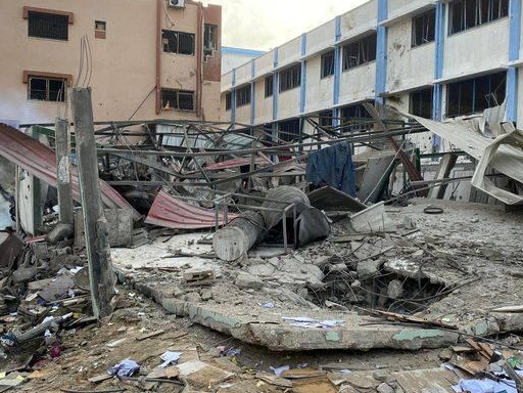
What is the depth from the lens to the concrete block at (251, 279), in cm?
547.7
